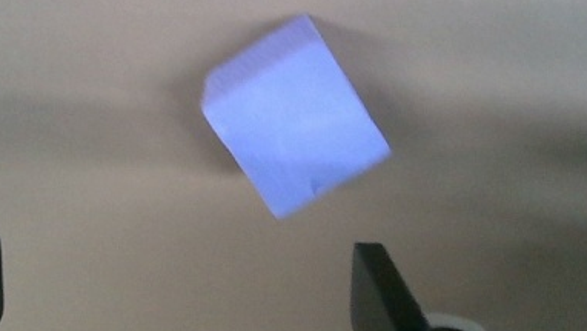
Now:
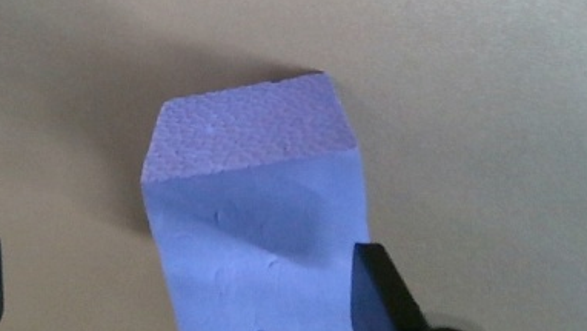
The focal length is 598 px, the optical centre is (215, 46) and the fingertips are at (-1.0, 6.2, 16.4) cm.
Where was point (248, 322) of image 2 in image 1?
[305, 178]
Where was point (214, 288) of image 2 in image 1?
[275, 164]
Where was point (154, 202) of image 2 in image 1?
[217, 123]
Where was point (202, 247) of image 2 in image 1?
[256, 137]
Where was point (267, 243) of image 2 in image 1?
[294, 118]
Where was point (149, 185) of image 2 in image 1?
[211, 116]
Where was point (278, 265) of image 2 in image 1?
[307, 130]
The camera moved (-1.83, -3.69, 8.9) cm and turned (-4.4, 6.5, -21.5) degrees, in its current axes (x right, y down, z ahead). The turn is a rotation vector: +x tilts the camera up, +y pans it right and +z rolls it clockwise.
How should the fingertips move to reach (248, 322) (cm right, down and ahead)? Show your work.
In image 1: (305, 178)
Lens distortion: small
With the camera's turn undone = (305, 178) rotated by (4.4, -6.5, 21.5) degrees = (192, 142)
Shift in y = 142 − 322 = -180 px
Pixels from centre = 142 − 46 = 96 px
Depth = (focal length × move down − pixels from centre × move ahead) / shift = (598 × (-3.69) − 96 × 8.9) / (-180) = (-2206.62 − 854.4) / (-180) = -3061.02 / (-180) = 17.0 cm
Right of the camera = (x − centre x) × depth / focal length = (248 − 215) × 17.0 / 598 = 0.9 cm
Down from the camera = (y − centre y) × depth / focal length = (322 − 46) × 17.0 / 598 = 7.8 cm
From the fingertips = (right, down, depth) − fingertips = (0.9, 7.8, 17.0) − (-1.0, 6.2, 16.4) = (1.9, 1.6, 0.6) cm
Between the fingers? maybe
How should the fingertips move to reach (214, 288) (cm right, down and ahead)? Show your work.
In image 1: (275, 164)
Lens distortion: small
With the camera's turn undone = (275, 164) rotated by (4.4, -6.5, 21.5) degrees = (170, 119)
Shift in y = 119 − 288 = -169 px
Pixels from centre = 119 − 46 = 73 px
Depth = (focal length × move down − pixels from centre × move ahead) / shift = (598 × (-3.69) − 73 × 8.9) / (-169) = (-2206.62 − 649.7) / (-169) = -2856.32 / (-169) = 16.9 cm
Right of the camera = (x − centre x) × depth / focal length = (214 − 215) × 16.9 / 598 = 0.0 cm
Down from the camera = (y − centre y) × depth / focal length = (288 − 46) × 16.9 / 598 = 6.8 cm
From the fingertips = (right, down, depth) − fingertips = (0.0, 6.8, 16.9) − (-1.0, 6.2, 16.4) = (1.0, 0.6, 0.5) cm
Between the fingers? yes
